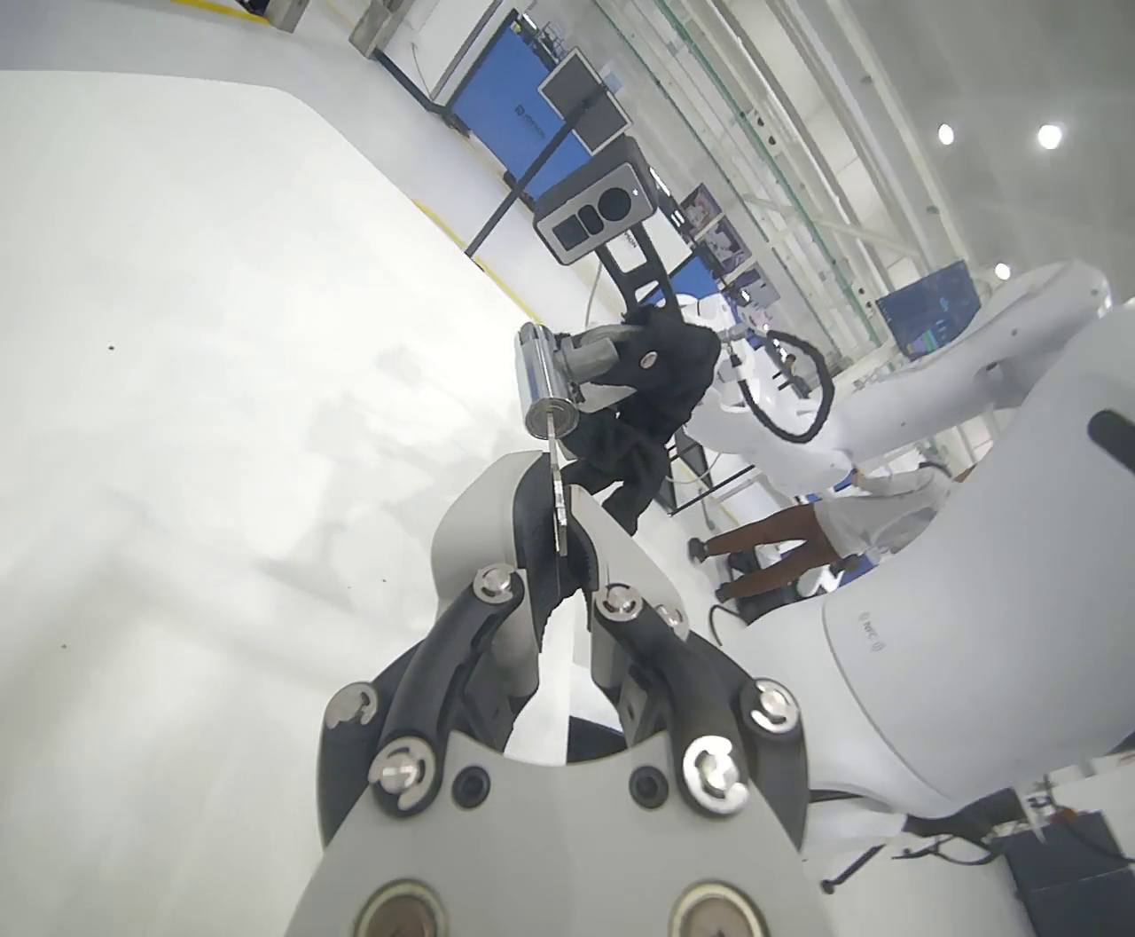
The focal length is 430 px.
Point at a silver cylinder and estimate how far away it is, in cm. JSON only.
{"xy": [545, 389], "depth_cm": 13.4}
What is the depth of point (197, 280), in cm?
27.7
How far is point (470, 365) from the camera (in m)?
0.48
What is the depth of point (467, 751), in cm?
6.3
